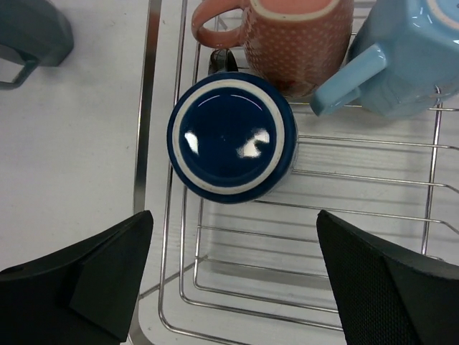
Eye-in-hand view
1. Sorting detections by x ascending, would the light blue mug seen at (402, 68) come before or after an object sitting exactly at the image centre?
1: after
2: before
1
2. If a horizontal line sweeps up the photo from its bottom edge, which would it touch first, the salmon-pink mug seen at (294, 41) or the dark blue cup?
1: the salmon-pink mug
2: the dark blue cup
2
3. If the image were rotated 180 degrees in its own plane, which side of the salmon-pink mug seen at (294, 41) would the light blue mug seen at (402, 68) be on, right or left?
1: left
2: right
1
4. With y measured downward from the top of the image, whose center has the higher y number, the light blue mug seen at (402, 68) or the dark blue cup?
1: the dark blue cup
2: the light blue mug
1
